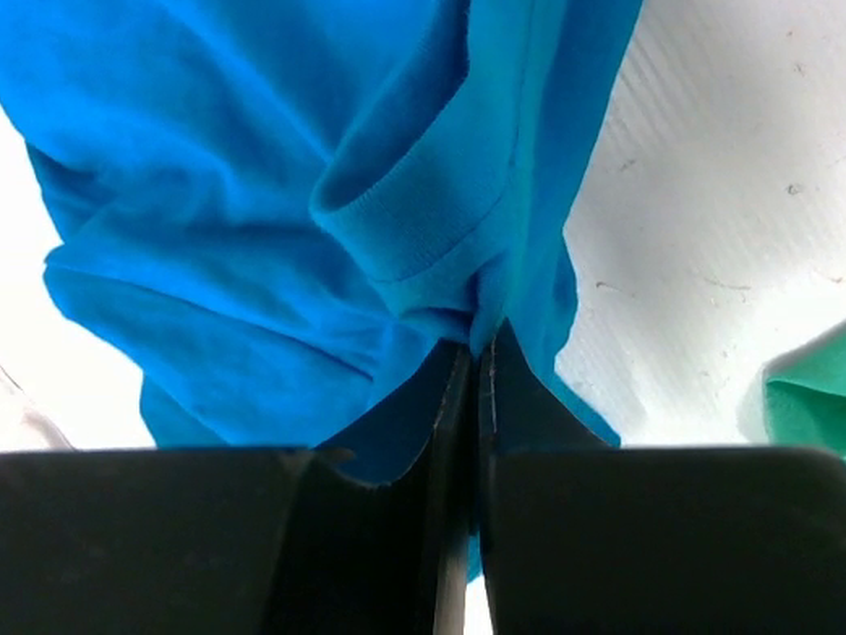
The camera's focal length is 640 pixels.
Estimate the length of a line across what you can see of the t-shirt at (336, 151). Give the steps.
Real size ≈ 15.6 cm
Edges: (29, 151), (590, 151)
Size in the image = 590 - 29 = 561 px
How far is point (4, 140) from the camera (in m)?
0.186
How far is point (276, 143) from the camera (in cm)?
16.9
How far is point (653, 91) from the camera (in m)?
0.183
